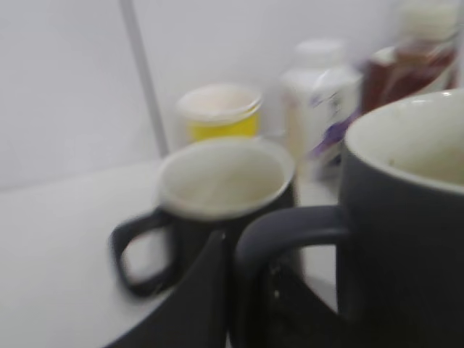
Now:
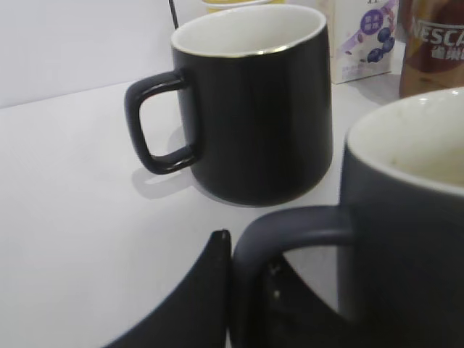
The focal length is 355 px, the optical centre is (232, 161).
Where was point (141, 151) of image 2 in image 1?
[124, 281]
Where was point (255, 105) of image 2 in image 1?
hidden
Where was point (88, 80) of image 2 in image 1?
[72, 166]
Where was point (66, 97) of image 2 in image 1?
[50, 182]
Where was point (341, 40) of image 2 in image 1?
[308, 148]
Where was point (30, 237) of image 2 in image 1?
out of view
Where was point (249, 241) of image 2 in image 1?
on the gripper
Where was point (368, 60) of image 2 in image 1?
[334, 163]
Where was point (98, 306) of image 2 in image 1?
out of view
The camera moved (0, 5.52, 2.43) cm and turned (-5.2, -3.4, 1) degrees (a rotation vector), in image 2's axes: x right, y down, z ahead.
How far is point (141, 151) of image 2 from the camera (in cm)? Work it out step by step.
Same point in image 1: (124, 281)
Lens distortion: small
Without the rotation = (124, 281) rotated by (5.2, 3.4, -1) degrees = (151, 246)
Disparity in y = 246 − 151 = 95 px
Pixels from centre = 246 − 161 = 85 px
Depth = (focal length × move down − pixels from centre × move ahead) ÷ disparity = (355 × 5.52 − 85 × 2.43) ÷ 95 = (1959.6 − 206.55) ÷ 95 = 1753.05 ÷ 95 = 18.5 cm
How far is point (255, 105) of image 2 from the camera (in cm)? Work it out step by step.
Same point in image 1: hidden, so can't triangulate
Depth by eye ≈ 16.7 cm
